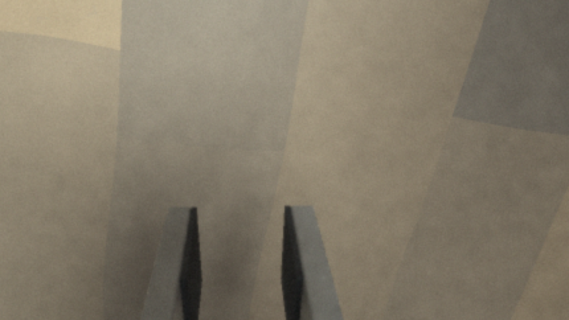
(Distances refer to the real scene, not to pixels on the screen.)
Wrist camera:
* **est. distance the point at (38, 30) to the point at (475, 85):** 0.145 m
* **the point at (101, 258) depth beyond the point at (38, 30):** 0.034 m
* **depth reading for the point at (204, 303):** 0.162 m
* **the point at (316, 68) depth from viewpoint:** 0.133 m
